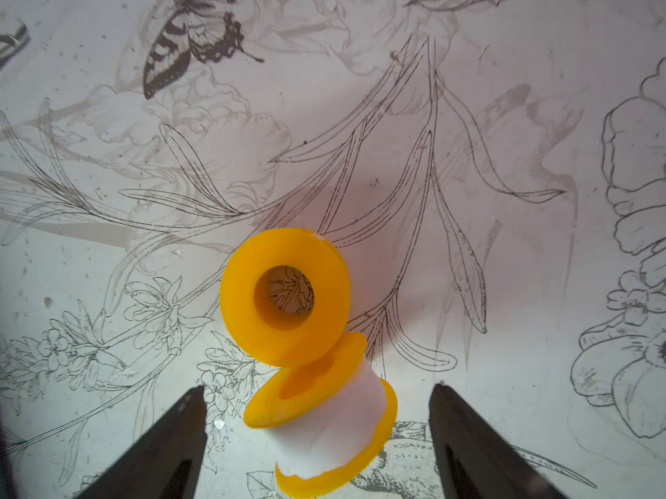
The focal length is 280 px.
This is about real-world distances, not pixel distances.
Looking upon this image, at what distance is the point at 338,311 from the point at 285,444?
4.9 centimetres

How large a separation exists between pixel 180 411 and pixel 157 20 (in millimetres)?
175

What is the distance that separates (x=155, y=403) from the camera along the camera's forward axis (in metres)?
0.16

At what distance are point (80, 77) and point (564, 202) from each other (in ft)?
0.84

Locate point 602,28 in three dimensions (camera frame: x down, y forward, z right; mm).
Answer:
(-92, 130, 120)

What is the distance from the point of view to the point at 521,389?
0.14 metres

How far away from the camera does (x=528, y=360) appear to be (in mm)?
143

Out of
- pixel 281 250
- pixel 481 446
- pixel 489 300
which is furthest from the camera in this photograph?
pixel 489 300

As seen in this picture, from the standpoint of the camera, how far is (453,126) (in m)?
0.14

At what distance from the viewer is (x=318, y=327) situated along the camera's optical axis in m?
0.12

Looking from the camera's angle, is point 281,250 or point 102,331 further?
point 102,331

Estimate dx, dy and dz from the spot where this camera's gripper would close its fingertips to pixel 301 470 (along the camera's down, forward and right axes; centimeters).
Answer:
(2.2, 0.2, -0.6)

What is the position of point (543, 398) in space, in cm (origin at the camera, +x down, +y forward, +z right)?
(6.8, 14.4, 10.2)

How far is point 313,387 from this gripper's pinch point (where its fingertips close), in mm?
8

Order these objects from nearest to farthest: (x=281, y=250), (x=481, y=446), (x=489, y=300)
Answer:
1. (x=481, y=446)
2. (x=281, y=250)
3. (x=489, y=300)

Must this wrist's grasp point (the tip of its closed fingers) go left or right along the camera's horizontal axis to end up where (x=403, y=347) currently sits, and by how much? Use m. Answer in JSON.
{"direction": "right", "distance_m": 0.040}

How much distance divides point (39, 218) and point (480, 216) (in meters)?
0.24

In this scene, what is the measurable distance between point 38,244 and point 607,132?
0.987 feet

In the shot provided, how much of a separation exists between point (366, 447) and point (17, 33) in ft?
0.87

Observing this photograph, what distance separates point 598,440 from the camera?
0.14m

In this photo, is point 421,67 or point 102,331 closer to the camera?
point 421,67

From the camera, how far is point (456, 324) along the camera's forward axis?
0.14 meters

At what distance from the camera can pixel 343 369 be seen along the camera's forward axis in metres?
0.10

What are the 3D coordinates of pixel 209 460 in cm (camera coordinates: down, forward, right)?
(11.1, 15.7, -7.0)

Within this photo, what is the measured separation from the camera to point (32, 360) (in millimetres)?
160

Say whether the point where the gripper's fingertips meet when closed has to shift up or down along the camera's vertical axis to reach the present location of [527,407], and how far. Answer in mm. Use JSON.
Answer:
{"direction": "down", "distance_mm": 23}
